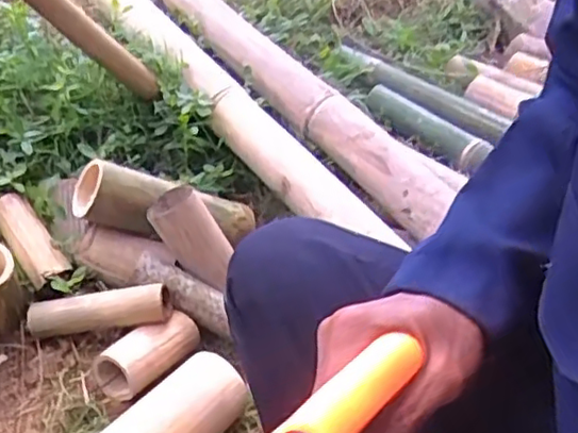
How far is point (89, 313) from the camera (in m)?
0.81
